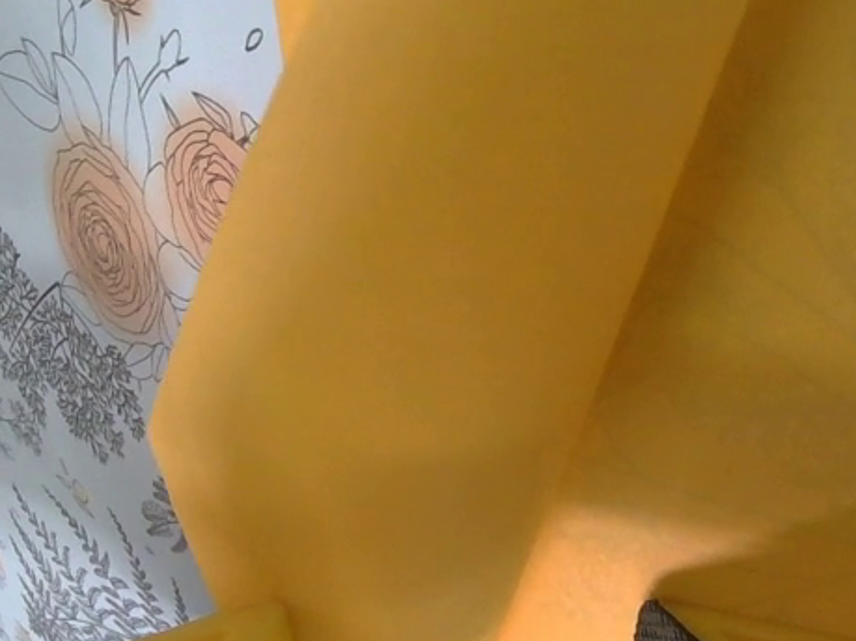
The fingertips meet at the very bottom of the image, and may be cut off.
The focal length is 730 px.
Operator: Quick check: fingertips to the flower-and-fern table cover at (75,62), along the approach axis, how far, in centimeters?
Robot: 7.0cm
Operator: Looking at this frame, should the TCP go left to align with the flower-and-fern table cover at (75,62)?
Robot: Yes
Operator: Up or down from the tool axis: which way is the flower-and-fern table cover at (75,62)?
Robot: Up
